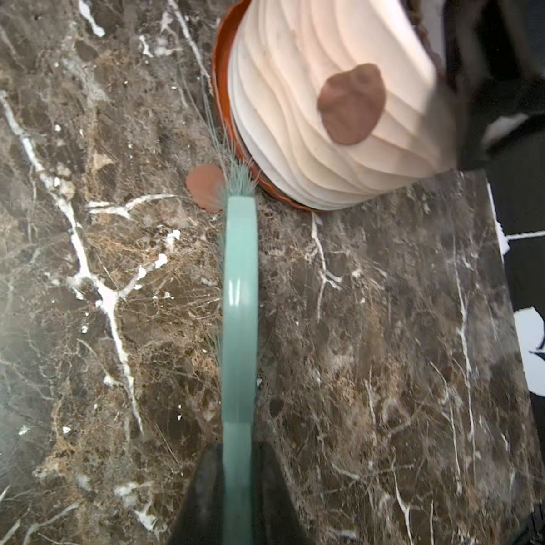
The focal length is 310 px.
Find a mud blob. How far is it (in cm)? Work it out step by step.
Location: (351, 101)
Endpoints: (321, 117), (385, 94)
Size in pixels = sqrt((385 - 321)^2 + (117 - 94)^2) = 68 px
Actual size ≈ 4.0 cm
Depth = focal length * actual size / size in pixels = 310 * 4.0 / 68 = 18.2 cm
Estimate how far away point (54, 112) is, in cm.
23.4
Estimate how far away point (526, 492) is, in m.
0.465
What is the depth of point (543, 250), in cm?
47.6
